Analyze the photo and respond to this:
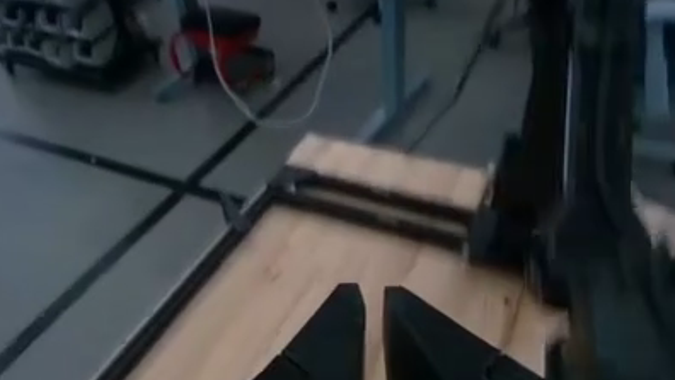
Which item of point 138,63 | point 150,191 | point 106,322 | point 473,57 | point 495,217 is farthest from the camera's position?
point 138,63

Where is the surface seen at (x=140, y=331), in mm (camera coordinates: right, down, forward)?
(-241, 173, 659)

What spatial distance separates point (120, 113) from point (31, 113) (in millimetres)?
520

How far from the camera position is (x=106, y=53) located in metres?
3.011

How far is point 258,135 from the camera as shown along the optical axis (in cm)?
263.3

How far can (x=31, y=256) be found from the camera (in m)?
2.086

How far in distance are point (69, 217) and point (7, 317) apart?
0.526m

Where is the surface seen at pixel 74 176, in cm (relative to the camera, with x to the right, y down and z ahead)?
(-120.0, -6.1, 247.6)

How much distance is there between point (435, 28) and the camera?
3.371m

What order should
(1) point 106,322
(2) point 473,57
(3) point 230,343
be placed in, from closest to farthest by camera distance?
(3) point 230,343 < (1) point 106,322 < (2) point 473,57

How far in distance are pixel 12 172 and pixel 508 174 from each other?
255.9cm

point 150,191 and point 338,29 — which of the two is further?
point 338,29

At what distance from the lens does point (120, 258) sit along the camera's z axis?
2.044 metres

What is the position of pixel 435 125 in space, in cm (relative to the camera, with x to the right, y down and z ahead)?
(44.6, -29.3, 256.4)

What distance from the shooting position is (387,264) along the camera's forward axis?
747 mm

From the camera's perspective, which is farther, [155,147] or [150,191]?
[155,147]

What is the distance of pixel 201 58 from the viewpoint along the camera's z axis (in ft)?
9.728

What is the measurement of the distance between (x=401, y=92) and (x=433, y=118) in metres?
0.216

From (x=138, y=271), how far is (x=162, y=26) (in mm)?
1988

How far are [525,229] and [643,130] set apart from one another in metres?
2.033

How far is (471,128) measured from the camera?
251.6cm

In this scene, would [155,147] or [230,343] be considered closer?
[230,343]

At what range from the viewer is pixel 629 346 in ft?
0.839
